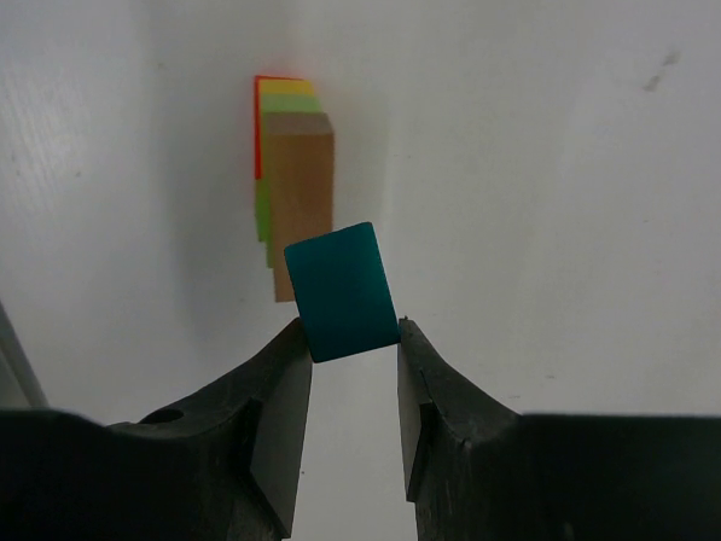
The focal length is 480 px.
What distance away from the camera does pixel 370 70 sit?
24.0 centimetres

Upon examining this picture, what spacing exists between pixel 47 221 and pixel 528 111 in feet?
0.894

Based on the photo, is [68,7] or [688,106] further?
[688,106]

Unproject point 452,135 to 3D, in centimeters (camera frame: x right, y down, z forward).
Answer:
(5.3, -7.7, 26.9)

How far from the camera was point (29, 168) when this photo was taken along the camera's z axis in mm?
239

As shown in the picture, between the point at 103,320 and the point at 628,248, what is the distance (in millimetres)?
368

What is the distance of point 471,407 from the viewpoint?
0.256ft

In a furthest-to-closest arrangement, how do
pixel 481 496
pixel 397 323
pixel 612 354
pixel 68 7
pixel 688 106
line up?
pixel 612 354, pixel 688 106, pixel 68 7, pixel 397 323, pixel 481 496

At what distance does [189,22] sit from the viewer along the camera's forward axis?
21.4 centimetres

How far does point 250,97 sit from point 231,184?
4.9 centimetres

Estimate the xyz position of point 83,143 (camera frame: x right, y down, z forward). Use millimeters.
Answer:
(-137, -63, 236)

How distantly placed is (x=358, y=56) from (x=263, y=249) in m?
0.124

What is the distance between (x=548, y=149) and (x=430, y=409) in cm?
25.1

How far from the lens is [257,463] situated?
0.081 meters

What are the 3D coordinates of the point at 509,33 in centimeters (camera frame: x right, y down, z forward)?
(7.7, -12.3, 24.1)

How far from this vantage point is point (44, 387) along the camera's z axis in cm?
32.3

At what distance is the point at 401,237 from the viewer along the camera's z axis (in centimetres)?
30.4

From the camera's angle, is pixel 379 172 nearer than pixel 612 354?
Yes

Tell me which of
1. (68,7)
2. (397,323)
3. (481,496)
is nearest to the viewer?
(481,496)

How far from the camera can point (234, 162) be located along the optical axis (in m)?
0.256

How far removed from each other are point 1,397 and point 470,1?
1.278ft

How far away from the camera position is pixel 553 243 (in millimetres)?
331

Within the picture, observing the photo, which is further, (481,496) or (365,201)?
(365,201)
